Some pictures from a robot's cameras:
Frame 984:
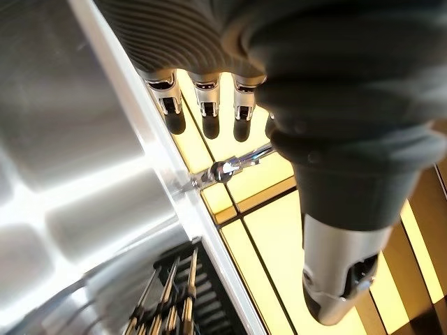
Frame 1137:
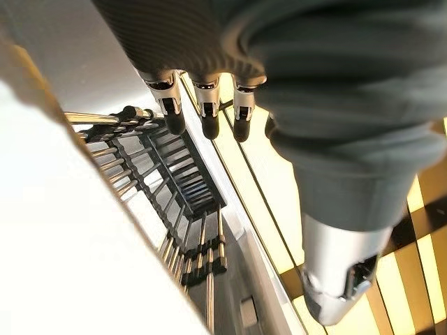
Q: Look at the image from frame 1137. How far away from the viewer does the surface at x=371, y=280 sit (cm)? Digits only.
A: 7.5
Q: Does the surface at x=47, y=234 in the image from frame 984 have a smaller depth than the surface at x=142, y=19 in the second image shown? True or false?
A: false
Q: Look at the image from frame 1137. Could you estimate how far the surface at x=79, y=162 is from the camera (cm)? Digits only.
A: 7.4
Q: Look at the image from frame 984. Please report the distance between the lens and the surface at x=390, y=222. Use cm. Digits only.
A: 6.3
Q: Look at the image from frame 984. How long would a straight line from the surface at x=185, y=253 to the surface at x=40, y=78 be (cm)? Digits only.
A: 36.6
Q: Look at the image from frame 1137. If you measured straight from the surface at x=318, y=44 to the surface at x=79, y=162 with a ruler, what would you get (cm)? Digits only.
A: 7.8
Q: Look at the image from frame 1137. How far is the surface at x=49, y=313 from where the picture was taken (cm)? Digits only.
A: 5.8
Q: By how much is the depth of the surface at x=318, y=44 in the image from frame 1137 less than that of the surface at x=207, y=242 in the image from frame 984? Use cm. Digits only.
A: 34.2
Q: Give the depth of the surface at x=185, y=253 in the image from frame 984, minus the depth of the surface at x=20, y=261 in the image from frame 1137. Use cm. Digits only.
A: 30.7
